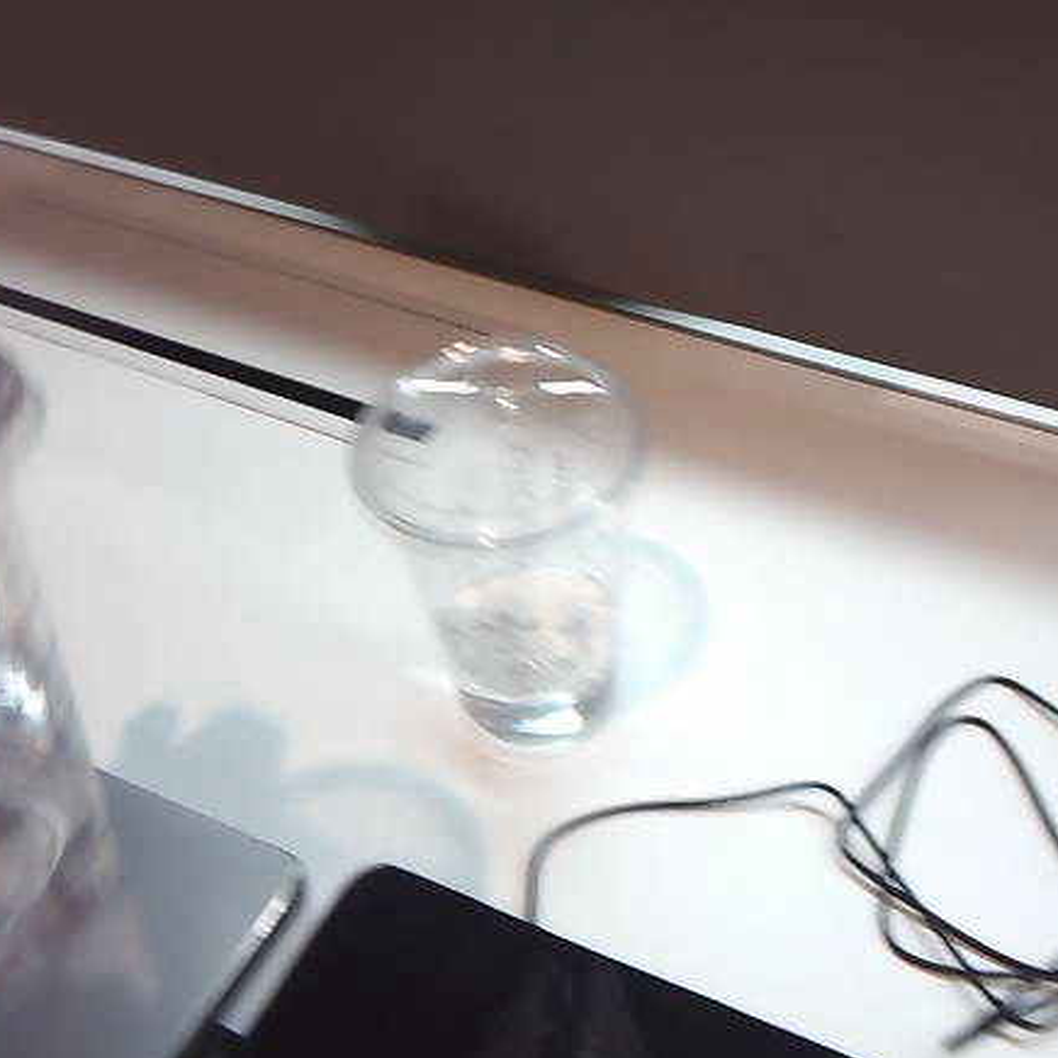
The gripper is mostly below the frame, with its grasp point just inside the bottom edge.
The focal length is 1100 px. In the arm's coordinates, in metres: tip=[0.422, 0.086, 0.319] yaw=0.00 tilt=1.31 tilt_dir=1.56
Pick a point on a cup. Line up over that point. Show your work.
Cup: at (499, 456)
Where the gripper would land: below the image
Error right in the image: about -0.052 m
Error up in the image: about 0.237 m
Image right, in the arm's axes = (cos(yaw), sin(yaw)) = (cos(0.00), sin(0.00)) = (1.000, 0.000)
Image up, in the arm's axes = (-sin(yaw), cos(yaw)) = (0.000, 1.000)
Move = error right * image right + error up * image up = -0.052 * (1.000, 0.000) + 0.237 * (0.000, 1.000) = (-0.052, 0.237) m
New position = tip + move = (0.422, 0.086) + (-0.052, 0.237) = (0.370, 0.323) m
Distance to move = sqrt((-0.052)^2 + 0.237^2) = 0.243 m
Lined up to begin with (within 0.02 m)? 0.243 >= 0.02, so no
